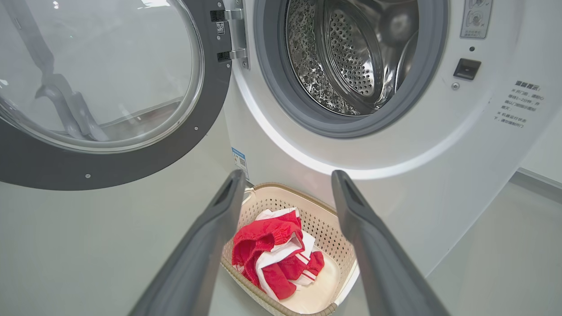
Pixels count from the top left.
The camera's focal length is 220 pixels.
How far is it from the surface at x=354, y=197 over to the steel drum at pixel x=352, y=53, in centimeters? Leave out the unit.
68.6
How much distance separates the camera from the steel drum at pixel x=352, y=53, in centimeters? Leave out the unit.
65.9
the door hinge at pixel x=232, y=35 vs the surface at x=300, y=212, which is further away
surface at x=300, y=212
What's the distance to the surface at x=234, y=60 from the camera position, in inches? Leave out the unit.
18.7
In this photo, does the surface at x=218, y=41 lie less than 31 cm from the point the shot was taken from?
Nope.
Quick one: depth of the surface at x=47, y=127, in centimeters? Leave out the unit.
29.9
